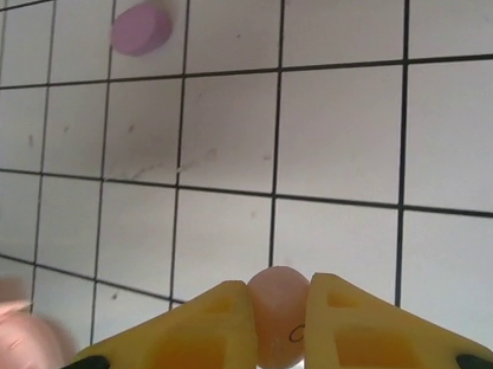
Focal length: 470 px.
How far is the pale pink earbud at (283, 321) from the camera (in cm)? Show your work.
True size ≈ 1.9 cm
Edges: (276, 266), (289, 367)
Size in pixels = √((289 − 276)² + (367 − 266)²) = 102 px
Distance = focal length × true size / size in pixels = 470 × 1.9 / 102 = 8.8 cm
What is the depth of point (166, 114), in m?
0.432
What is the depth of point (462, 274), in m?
0.295
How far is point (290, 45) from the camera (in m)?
0.371
